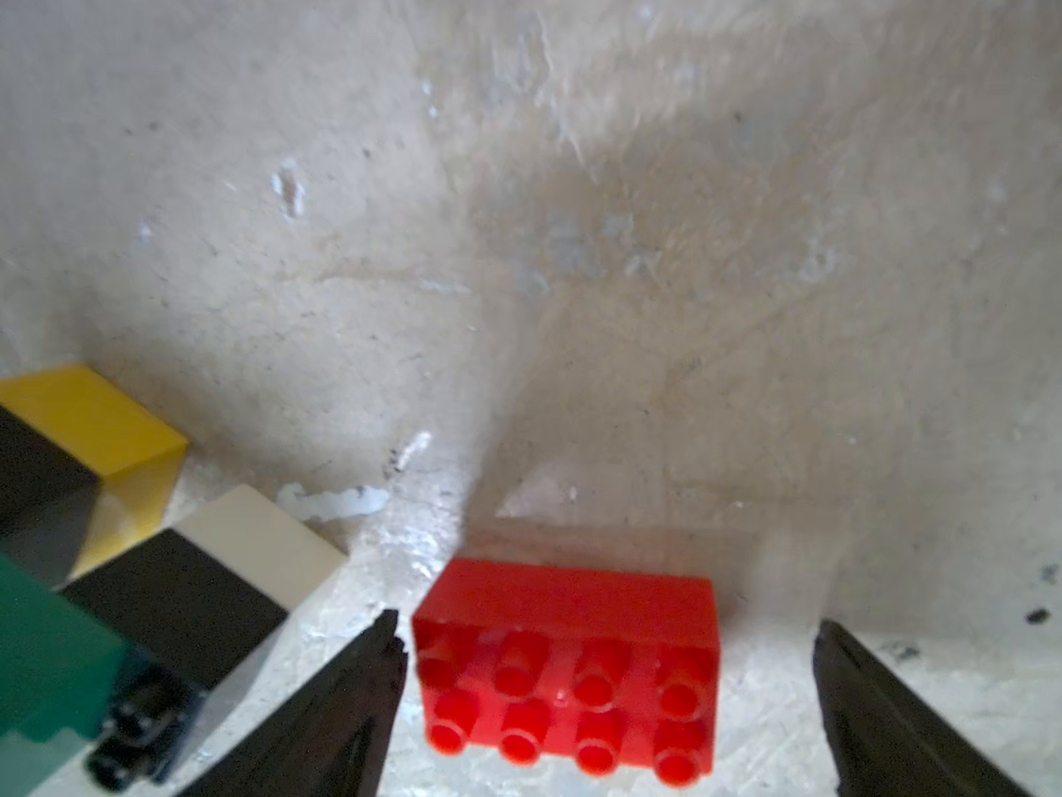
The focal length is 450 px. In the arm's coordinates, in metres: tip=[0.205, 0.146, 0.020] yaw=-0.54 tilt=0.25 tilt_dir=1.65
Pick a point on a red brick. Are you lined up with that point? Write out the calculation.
Red brick: at (570, 654)
Where the gripper would land: (601, 650)
Error right in the image ≈ -0.006 m
Error up in the image ≈ 0.002 m
Image right, in the arm's axes = (cos(yaw), sin(yaw)) = (cos(-0.54), sin(-0.54)) = (0.858, -0.514)
Image up, in the arm's axes = (-sin(yaw), cos(yaw)) = (0.514, 0.858)
Move = error right × image right + error up × image up = -0.006 × (0.858, -0.514) + 0.002 × (0.514, 0.858) = (-0.004, 0.005) m
Goal = tip + move = (0.205, 0.146) + (-0.004, 0.005) = (0.201, 0.151) m
Length of the move = √((-0.004)² + 0.005²) = 0.006 m
Lined up (within 0.02 m)? 0.006 < 0.02, so yes
